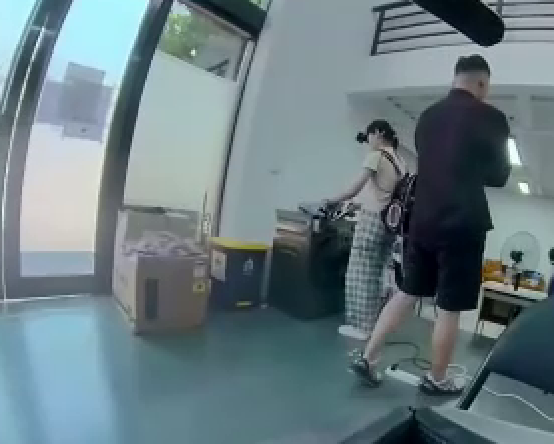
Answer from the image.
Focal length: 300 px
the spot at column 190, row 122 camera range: 109 in
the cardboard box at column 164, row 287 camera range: 75 in
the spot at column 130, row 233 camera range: 83 in
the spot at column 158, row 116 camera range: 102 in
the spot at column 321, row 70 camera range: 122 in
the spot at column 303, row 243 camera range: 94 in
